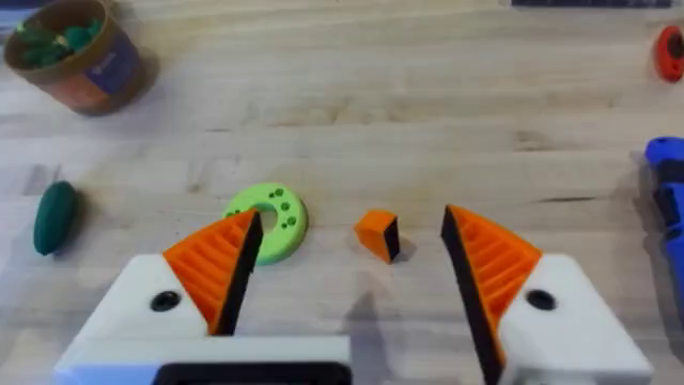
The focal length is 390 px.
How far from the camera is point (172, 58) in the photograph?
579 mm

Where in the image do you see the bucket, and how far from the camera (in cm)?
(74,59), 45.9 cm

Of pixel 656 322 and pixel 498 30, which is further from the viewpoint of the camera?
pixel 498 30

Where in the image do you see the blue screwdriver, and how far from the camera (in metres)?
(667, 193), 0.349 metres

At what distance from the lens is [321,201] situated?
429 millimetres

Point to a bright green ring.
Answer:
(271, 218)

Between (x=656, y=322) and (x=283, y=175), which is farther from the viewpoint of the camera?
(x=283, y=175)

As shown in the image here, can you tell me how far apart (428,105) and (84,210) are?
43.3 centimetres

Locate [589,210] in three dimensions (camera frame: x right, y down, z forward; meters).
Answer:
(0.236, 0.023, 0.379)

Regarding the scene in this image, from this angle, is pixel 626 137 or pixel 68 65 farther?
pixel 68 65

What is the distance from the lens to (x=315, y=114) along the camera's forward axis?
487mm

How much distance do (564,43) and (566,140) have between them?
0.475ft

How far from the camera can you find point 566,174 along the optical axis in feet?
1.31

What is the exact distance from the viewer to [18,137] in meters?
0.55

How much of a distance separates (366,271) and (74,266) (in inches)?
12.94

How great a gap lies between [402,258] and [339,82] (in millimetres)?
246

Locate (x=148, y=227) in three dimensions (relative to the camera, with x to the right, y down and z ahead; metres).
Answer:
(-0.227, 0.046, 0.447)

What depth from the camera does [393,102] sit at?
0.48 metres

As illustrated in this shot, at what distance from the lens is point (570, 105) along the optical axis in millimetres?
436

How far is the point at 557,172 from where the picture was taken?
40.2cm
